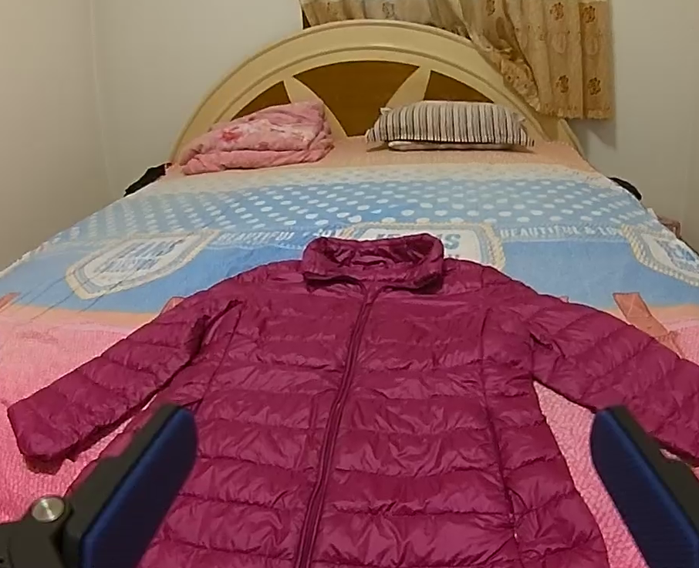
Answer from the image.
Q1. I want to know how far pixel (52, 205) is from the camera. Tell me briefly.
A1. Somewhere near 199 cm.

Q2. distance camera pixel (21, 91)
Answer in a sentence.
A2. The depth is 167 cm.

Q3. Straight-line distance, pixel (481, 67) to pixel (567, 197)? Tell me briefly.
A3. About 102 cm apart.

